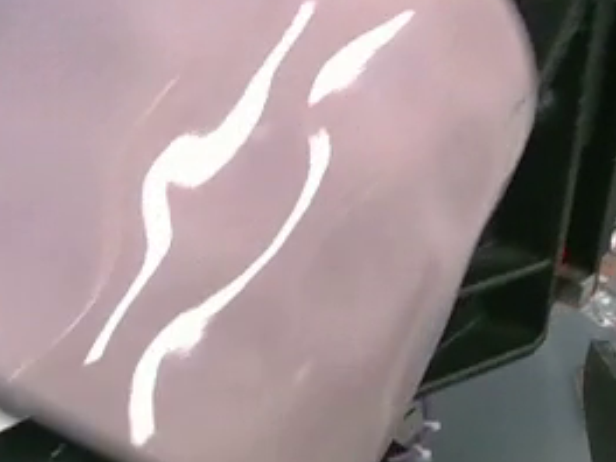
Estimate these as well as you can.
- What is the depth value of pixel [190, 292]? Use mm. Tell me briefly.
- That's 105 mm.
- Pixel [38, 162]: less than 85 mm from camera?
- No.
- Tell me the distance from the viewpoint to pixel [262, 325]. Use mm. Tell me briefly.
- 108 mm or so.
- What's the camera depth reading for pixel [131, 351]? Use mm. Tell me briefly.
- Looks like 102 mm.
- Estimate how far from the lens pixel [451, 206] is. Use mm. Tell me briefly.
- Depth: 126 mm.
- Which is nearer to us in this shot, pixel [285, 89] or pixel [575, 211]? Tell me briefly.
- Pixel [285, 89] is nearer the lens.
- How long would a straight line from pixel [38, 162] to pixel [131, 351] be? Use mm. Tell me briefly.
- Straight line: 24 mm.
